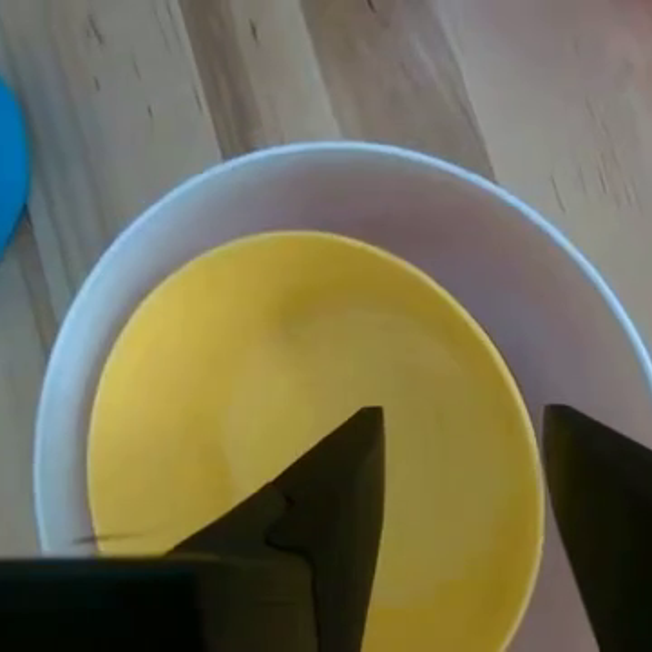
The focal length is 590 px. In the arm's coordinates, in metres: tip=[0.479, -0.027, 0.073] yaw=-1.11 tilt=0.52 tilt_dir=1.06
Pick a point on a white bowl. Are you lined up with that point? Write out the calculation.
White bowl: pixel (375, 192)
Going straight down, the gripper lands at: (490, 417)
Offset right in the image ≈ -0.027 m
Offset up in the image ≈ 0.054 m
Image right, in the arm's axes = (cos(yaw), sin(yaw)) = (cos(-1.11), sin(-1.11)) = (0.445, -0.896)
Image up, in the arm's axes = (-sin(yaw), cos(yaw)) = (0.896, 0.445)
Move = offset right * image right + offset up * image up = -0.027 * (0.445, -0.896) + 0.054 * (0.896, 0.445) = (0.036, 0.048) m
Target = tip + move = (0.479, -0.027) + (0.036, 0.048) = (0.515, 0.021) m
Length of the move = sqrt(0.036^2 + 0.048^2) = 0.060 m
Lined up (within 0.02 m)? 0.060 >= 0.02, so no
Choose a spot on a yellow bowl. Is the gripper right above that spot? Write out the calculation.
Yellow bowl: pixel (294, 332)
Going straight down, the gripper lands at: (490, 417)
Offset right in the image ≈ -0.057 m
Offset up in the image ≈ 0.022 m
Image right, in the arm's axes = (cos(yaw), sin(yaw)) = (cos(-1.11), sin(-1.11)) = (0.445, -0.896)
Image up, in the arm's axes = (-sin(yaw), cos(yaw)) = (0.896, 0.445)
Move = offset right * image right + offset up * image up = -0.057 * (0.445, -0.896) + 0.022 * (0.896, 0.445) = (-0.006, 0.061) m
Target = tip + move = (0.479, -0.027) + (-0.006, 0.061) = (0.473, 0.034) m
Length of the move = sqrt((-0.006)^2 + 0.061^2) = 0.061 m
Lined up (within 0.02 m)? 0.061 >= 0.02, so no
